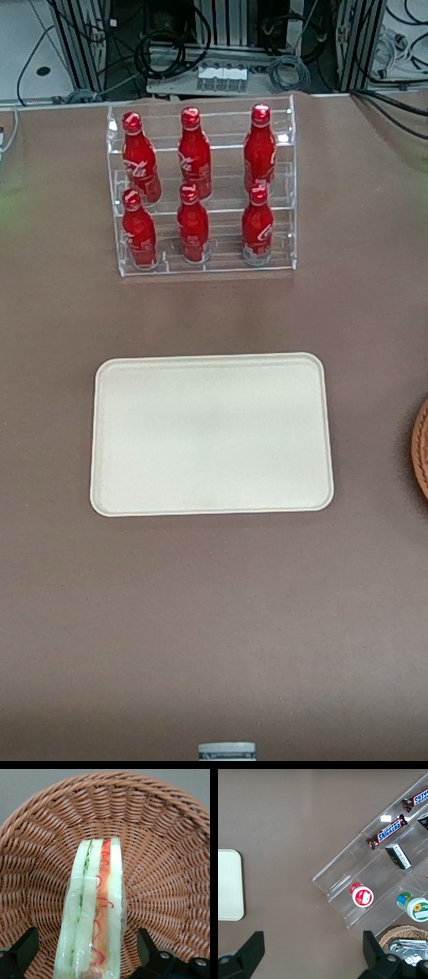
Does the basket at 188,856 appear on the left or right relative to the tool tip? Answer in a sentence.
Answer:
To line up with the basket at 188,856, the gripper must shift right.
How far is the basket at 188,856 displaced vertically from the end effector's aim, in the end effector frame? Answer in a sentence.
Answer:
Viewed through the wrist-mounted camera, the basket at 188,856 is displaced vertically from the gripper's boresight by 2.7 inches up.
After going 2.9 inches forward, am I still short of the basket at 188,856?
Answer:
No.
